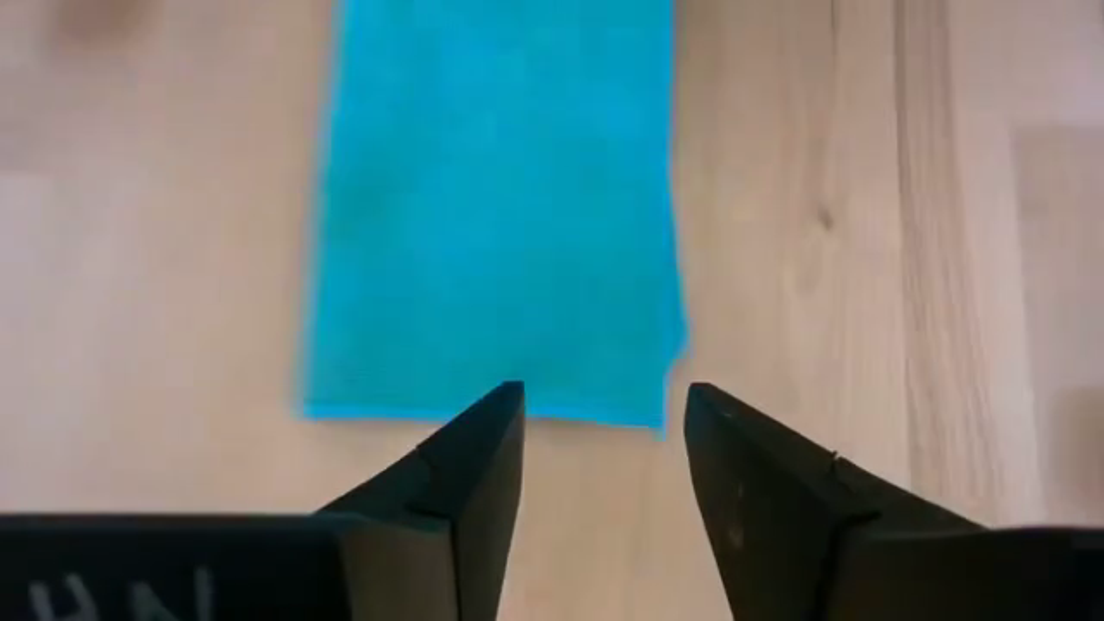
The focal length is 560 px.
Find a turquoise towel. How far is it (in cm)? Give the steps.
Location: (495, 273)
Edges: (321, 203), (671, 214)
Apparent size = √((671 − 321)² + (214 − 203)²) = 350 px
True size ≈ 14.1 cm
Distance = focal length × true size ÷ apparent size = 560 × 14.1 ÷ 350 = 22.6 cm
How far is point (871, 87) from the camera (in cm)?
23.6
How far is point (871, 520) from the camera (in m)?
0.058
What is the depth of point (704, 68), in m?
0.239
